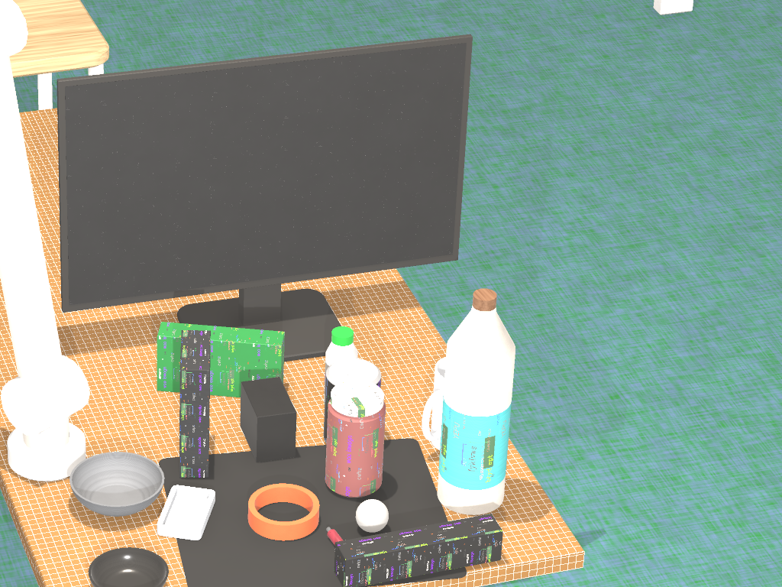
- Can you tell if the jar @ [355, 439] is more than 30 ft away from the camera?
- No.
- How far from the camera would you say the tray @ [185, 512] is?
- Approx. 11.9 ft.
- Judging by depth only, is pixel [473, 148] nearer to the viewer than pixel [404, 457]?
- No.
